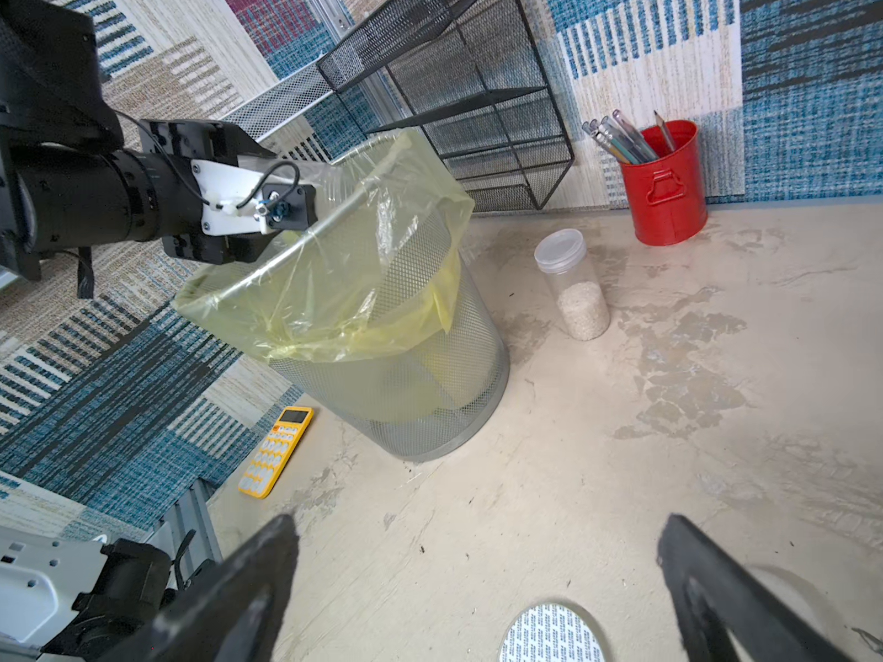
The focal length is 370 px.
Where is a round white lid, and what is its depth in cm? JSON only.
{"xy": [552, 633], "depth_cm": 27.8}
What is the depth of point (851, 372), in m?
0.304
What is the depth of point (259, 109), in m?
0.644
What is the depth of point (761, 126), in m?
0.449
